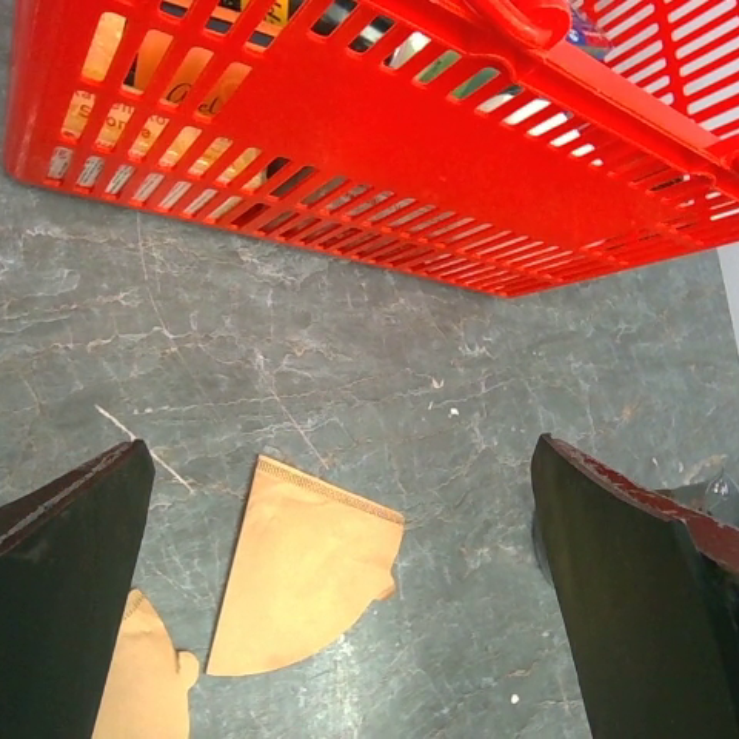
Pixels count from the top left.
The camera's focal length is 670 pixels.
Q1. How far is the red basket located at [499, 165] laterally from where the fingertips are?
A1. Roughly 2.9 inches to the right for the red basket located at [499, 165].

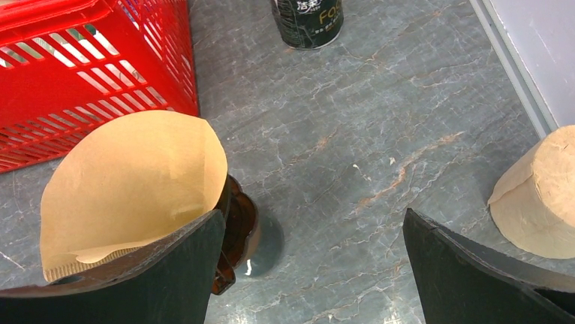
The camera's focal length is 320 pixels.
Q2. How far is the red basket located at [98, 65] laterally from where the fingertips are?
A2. Roughly 8.4 inches to the left for the red basket located at [98, 65].

